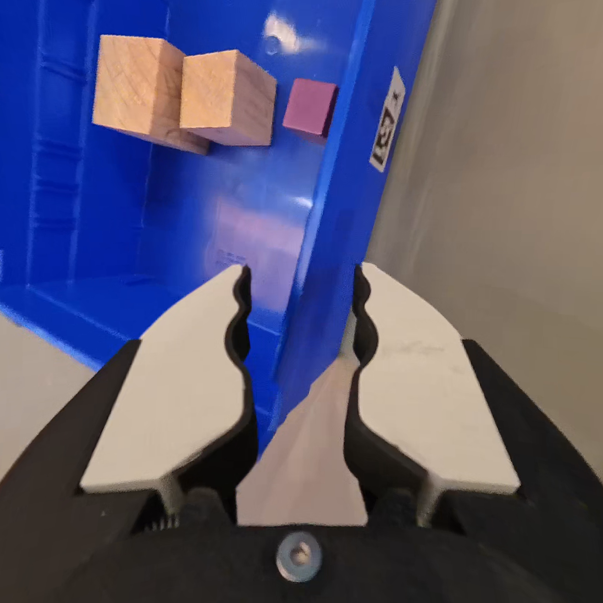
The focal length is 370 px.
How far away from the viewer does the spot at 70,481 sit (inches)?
Somewhere near 2.4 inches.
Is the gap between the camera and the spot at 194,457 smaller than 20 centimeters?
yep
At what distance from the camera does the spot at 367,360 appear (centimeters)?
Close to 10.3 centimeters.
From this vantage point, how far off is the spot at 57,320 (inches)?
I'd say 8.4 inches.
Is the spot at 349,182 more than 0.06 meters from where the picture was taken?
yep
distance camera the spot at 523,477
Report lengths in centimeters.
It's 6.2 centimeters away.
